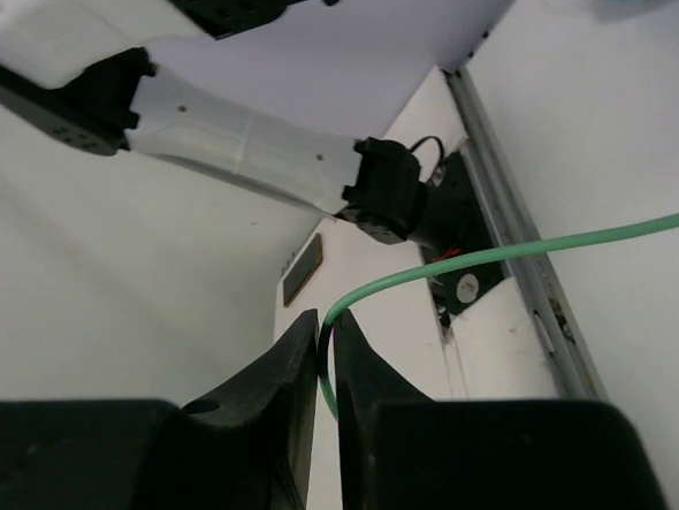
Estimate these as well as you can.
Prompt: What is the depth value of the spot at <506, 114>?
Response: The depth is 48.4 cm.

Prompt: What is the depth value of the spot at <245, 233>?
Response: The depth is 95.2 cm.

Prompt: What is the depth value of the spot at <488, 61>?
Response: The depth is 54.6 cm.

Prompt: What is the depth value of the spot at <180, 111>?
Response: The depth is 37.0 cm.

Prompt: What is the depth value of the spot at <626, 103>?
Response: The depth is 35.2 cm.

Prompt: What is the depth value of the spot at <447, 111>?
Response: The depth is 59.0 cm.

